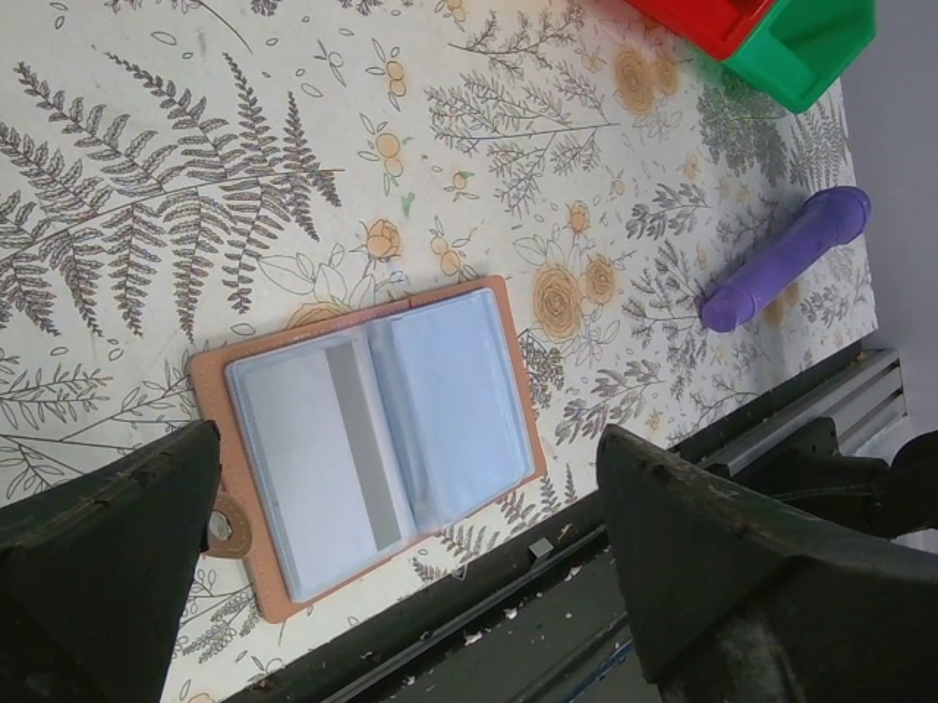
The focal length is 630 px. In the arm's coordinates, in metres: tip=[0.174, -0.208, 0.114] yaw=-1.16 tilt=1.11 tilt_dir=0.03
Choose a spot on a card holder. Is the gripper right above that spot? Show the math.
Card holder: pixel (373, 423)
Where the gripper would land: (241, 433)
Offset right in the picture: about 0.055 m
Offset up in the picture: about 0.004 m
Picture right, in the arm's axes = (cos(yaw), sin(yaw)) = (cos(-1.16), sin(-1.16)) = (0.399, -0.917)
Picture up, in the arm's axes = (-sin(yaw), cos(yaw)) = (0.917, 0.399)
Move = offset right * picture right + offset up * picture up = 0.055 * (0.399, -0.917) + 0.004 * (0.917, 0.399) = (0.026, -0.049) m
New position = tip + move = (0.174, -0.208) + (0.026, -0.049) = (0.200, -0.257) m
Length of the move = sqrt(0.026^2 + (-0.049)^2) = 0.055 m
Lined up (within 0.02 m)? 0.055 >= 0.02, so no
